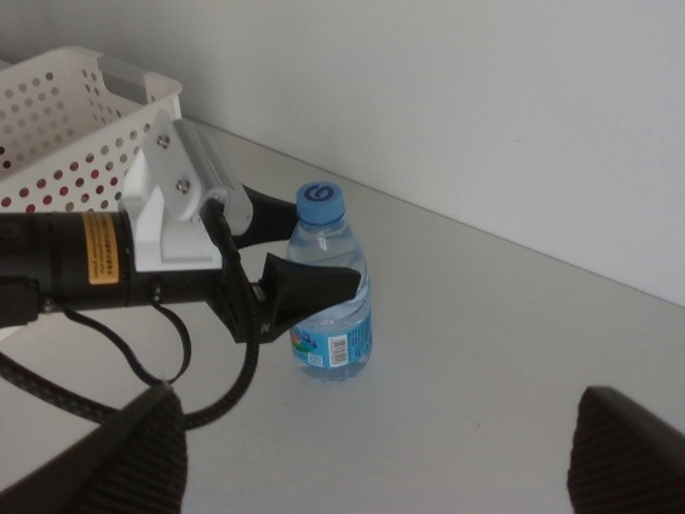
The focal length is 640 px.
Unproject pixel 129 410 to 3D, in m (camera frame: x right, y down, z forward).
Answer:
(-0.034, 0.024, 0.103)

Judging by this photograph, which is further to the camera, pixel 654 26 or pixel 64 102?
pixel 64 102

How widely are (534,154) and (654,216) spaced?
11.0cm

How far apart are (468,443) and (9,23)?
3.036ft

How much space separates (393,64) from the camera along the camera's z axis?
0.603m

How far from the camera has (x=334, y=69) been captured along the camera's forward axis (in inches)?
25.54

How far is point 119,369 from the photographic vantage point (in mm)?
530

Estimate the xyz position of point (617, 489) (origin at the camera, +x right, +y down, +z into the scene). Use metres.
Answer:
(0.043, 0.036, 0.101)

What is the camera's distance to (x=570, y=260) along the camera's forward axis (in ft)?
2.012

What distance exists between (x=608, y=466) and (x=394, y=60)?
540 mm

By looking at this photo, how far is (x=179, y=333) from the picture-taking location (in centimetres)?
54.9

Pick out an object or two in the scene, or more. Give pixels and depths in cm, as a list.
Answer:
- dustbin [46, 87]: 67.9 cm

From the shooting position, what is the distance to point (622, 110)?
49.8 centimetres

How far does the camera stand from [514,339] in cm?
54.1

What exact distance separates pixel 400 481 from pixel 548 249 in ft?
0.946

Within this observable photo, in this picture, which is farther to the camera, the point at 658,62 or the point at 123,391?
the point at 123,391

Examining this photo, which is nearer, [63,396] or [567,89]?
[63,396]

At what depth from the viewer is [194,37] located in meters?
0.746
